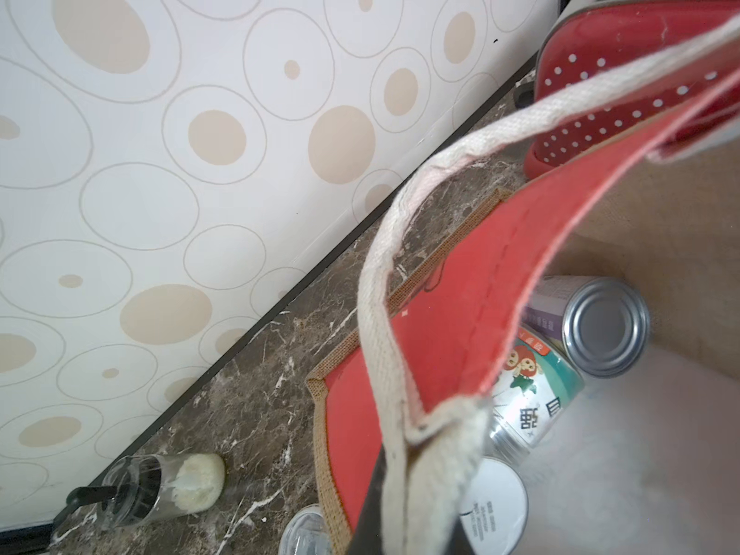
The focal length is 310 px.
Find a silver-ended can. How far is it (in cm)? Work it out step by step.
Position in the image: (588, 313)
Edge pixels: (562, 350), (622, 281)
Size in pixels = √((622 − 562)² + (350 − 281)²) = 91 px
Real size ≈ 7.1 cm
Depth = focal length × real size ÷ size in pixels = 310 × 7.1 ÷ 91 = 24.2 cm
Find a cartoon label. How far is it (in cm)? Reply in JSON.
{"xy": [539, 384], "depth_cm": 25.1}
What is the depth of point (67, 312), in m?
0.364
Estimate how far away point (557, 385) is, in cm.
25.2
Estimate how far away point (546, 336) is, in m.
0.267
